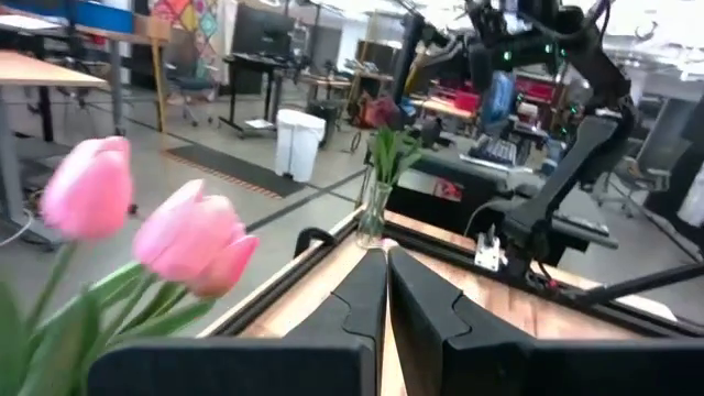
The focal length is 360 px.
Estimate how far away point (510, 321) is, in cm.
64.2
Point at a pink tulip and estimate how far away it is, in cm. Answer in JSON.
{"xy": [86, 198], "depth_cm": 14.7}
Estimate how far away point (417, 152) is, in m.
0.658
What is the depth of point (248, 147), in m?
4.049
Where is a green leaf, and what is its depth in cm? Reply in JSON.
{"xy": [55, 366], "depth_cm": 15.7}
